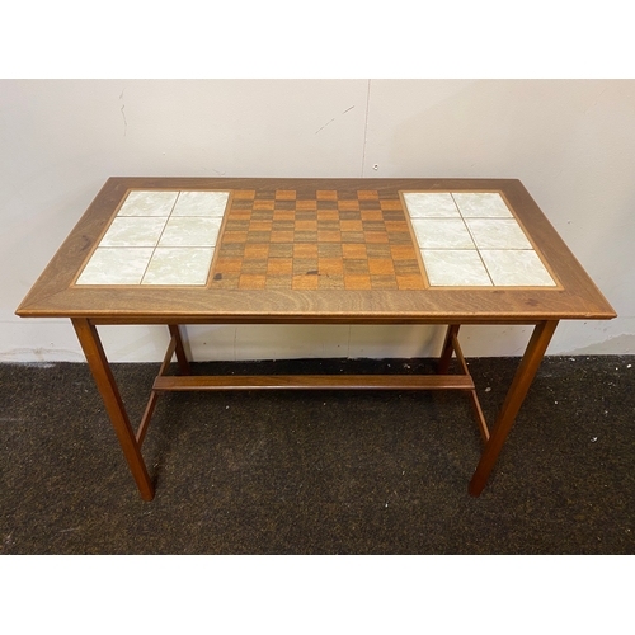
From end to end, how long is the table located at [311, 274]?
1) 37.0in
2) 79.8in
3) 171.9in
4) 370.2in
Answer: 1)
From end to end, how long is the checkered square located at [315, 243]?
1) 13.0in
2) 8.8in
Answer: 1)
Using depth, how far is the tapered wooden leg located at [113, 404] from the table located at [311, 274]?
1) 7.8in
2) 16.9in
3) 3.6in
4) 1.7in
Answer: 2)
